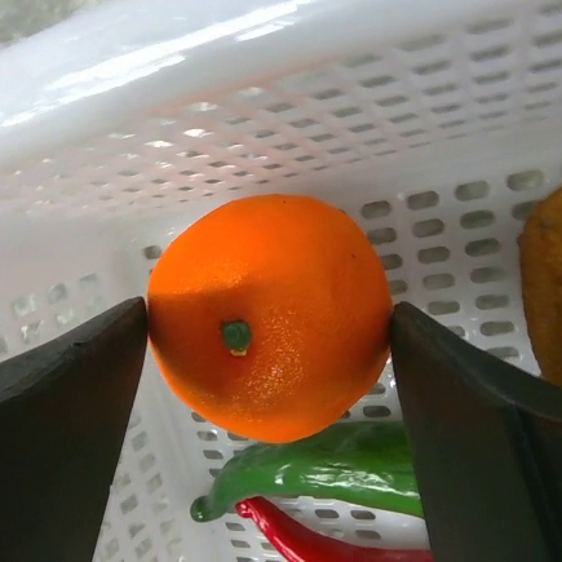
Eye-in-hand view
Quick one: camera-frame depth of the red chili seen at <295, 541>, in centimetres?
21.1
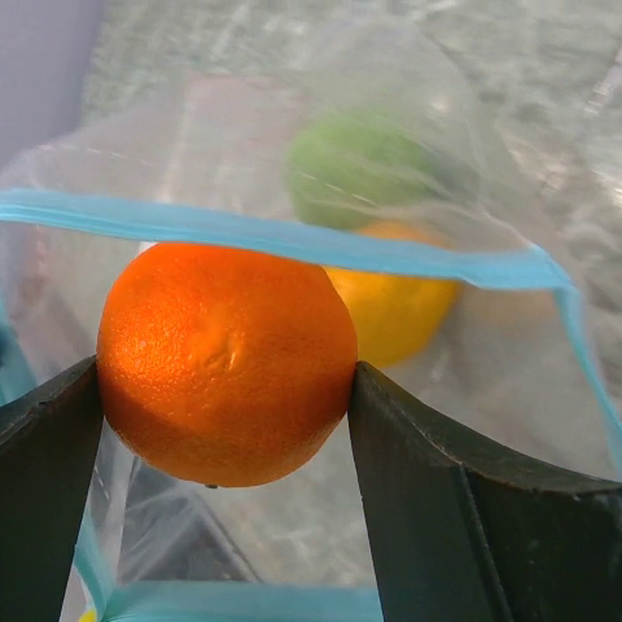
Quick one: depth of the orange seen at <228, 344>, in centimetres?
12.2
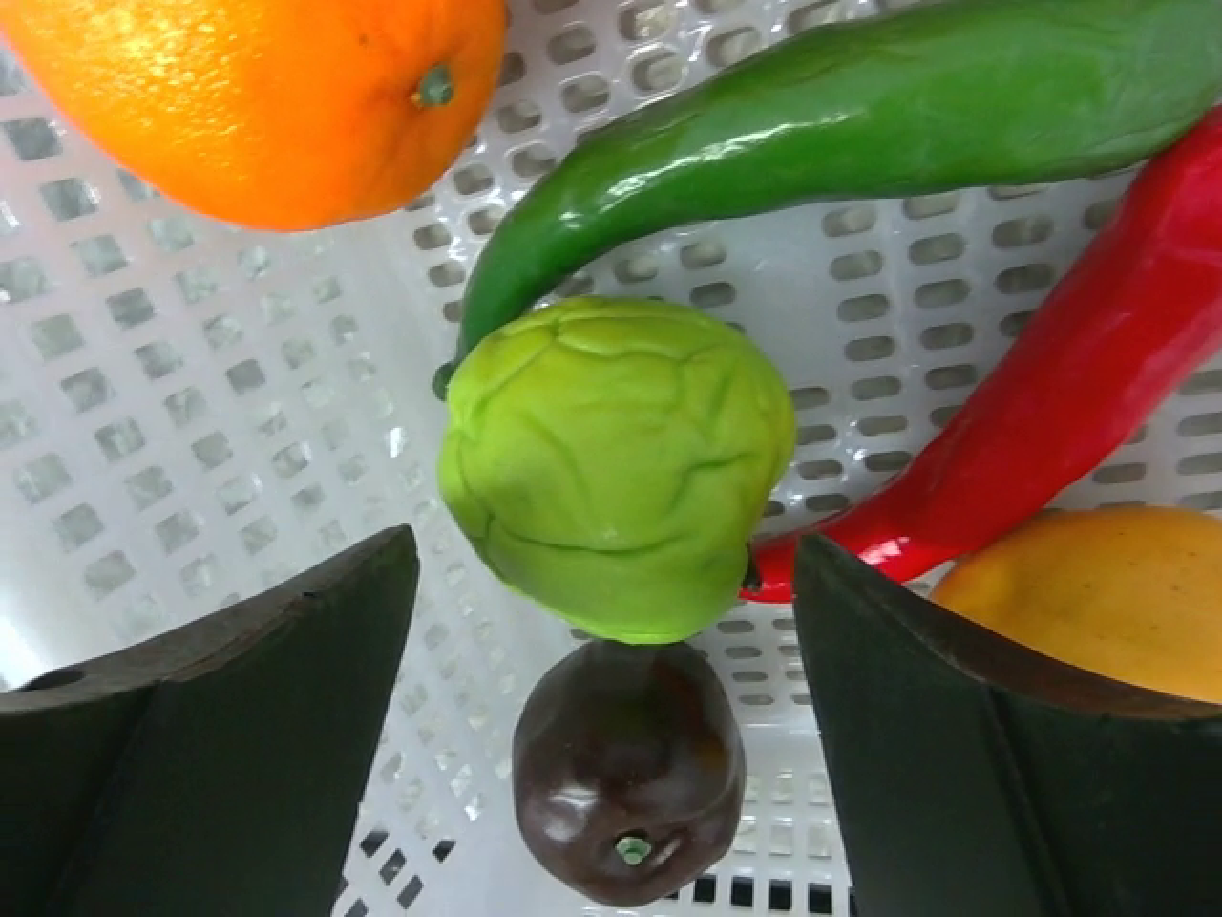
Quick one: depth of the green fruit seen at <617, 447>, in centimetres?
12.3
